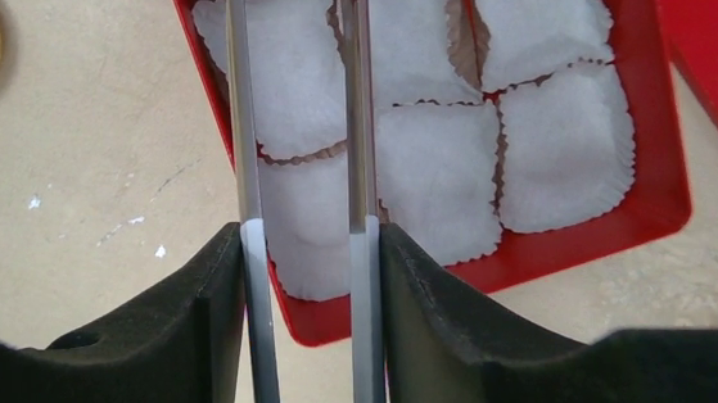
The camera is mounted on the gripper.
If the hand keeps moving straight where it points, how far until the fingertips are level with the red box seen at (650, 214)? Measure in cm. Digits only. 7.9
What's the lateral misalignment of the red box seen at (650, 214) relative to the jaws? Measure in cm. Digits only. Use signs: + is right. 17.0
